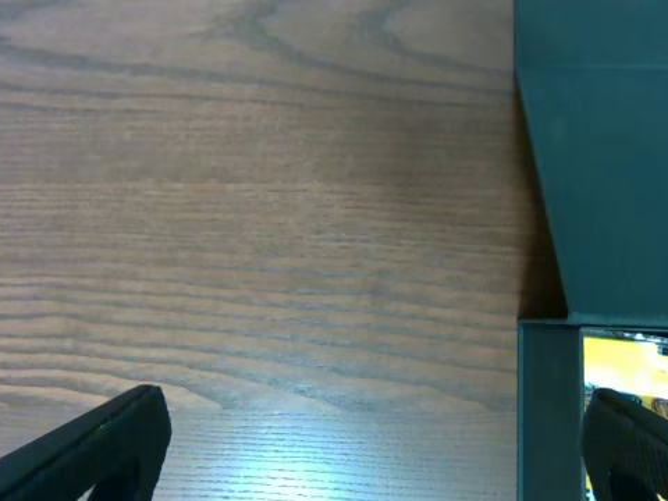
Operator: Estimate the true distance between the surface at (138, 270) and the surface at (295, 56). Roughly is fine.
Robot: around 17 cm
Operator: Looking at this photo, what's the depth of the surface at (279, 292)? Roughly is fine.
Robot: around 29 cm
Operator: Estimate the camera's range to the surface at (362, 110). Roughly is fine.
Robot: around 30 cm
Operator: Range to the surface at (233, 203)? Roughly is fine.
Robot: around 30 cm
